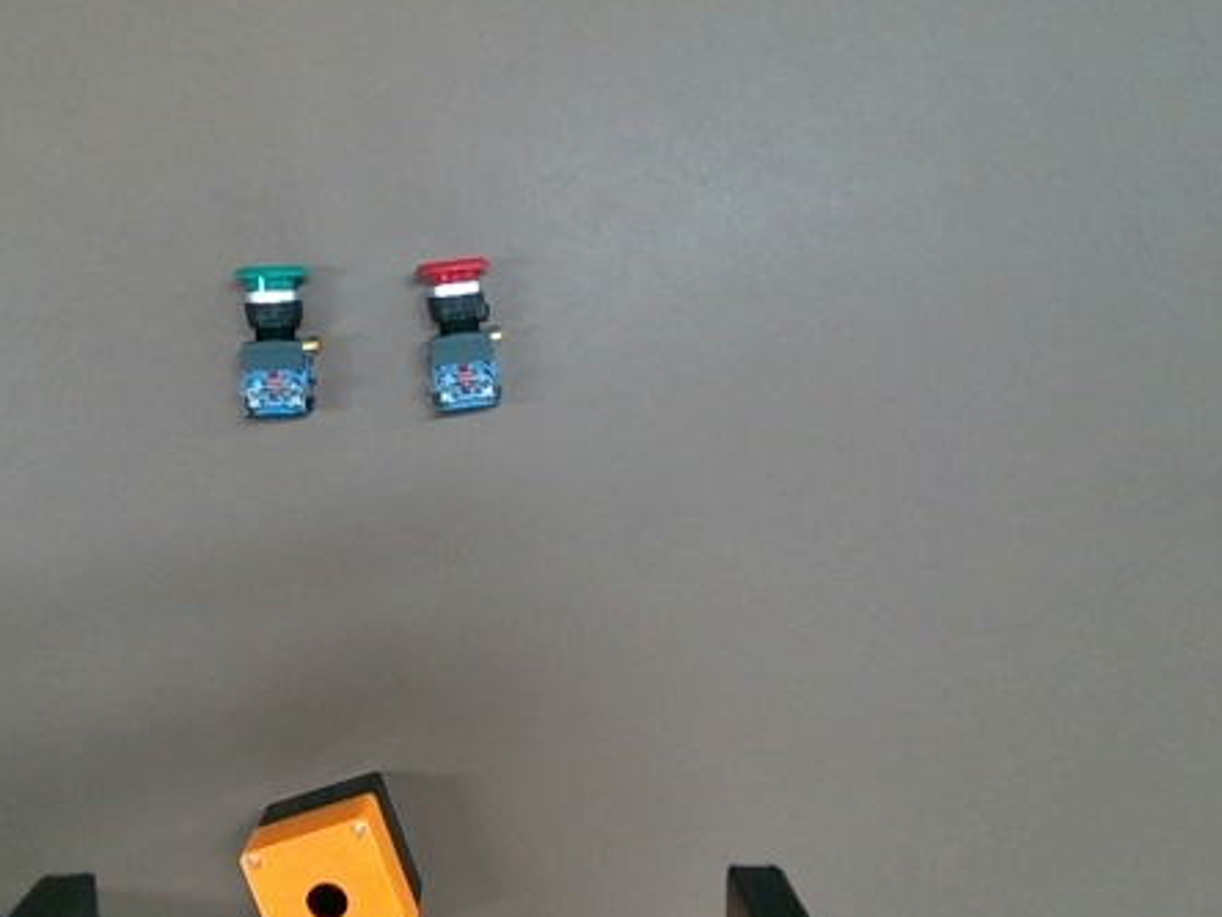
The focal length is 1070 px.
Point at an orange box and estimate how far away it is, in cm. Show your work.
Pixel: (331, 877)
Edges: (254, 905), (407, 858)
Apparent size = sqrt((407 - 254)^2 + (905 - 858)^2) = 160 px
Actual size ≈ 8.4 cm
Distance = focal length * actual size / apparent size = 1070 * 8.4 / 160 = 56.2 cm
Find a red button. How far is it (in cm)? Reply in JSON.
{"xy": [458, 345], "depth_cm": 55.0}
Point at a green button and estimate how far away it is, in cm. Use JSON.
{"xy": [271, 345], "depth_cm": 55.2}
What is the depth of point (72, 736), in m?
0.614
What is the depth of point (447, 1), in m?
0.552
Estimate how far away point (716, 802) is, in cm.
61.3
